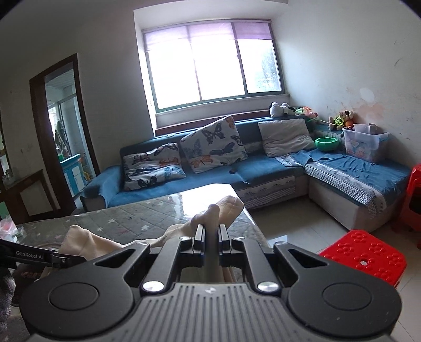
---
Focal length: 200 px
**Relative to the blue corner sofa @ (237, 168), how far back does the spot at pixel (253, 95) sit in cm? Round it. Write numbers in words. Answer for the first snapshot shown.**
Ninety-nine centimetres

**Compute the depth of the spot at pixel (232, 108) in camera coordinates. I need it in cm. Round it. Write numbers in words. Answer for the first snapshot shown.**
Two hundred sixty-nine centimetres

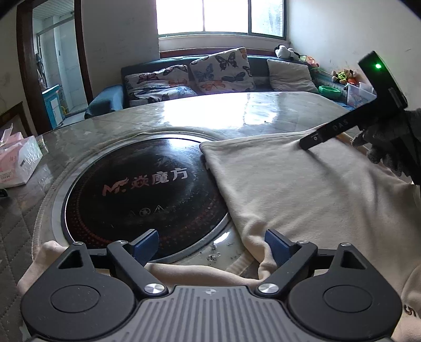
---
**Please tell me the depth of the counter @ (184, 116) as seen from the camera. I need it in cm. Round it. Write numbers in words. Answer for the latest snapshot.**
Forty centimetres

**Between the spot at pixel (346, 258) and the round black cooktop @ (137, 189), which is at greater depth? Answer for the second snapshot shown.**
The round black cooktop @ (137, 189)

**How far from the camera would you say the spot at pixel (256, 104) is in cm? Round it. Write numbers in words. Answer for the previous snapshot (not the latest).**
Two hundred seventy-two centimetres

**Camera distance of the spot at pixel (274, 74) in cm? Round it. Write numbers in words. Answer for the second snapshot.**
One hundred eighty-eight centimetres

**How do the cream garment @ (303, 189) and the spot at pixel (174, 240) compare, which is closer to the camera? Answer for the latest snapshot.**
The spot at pixel (174, 240)

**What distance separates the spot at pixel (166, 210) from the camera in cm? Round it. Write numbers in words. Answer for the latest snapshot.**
Twenty centimetres

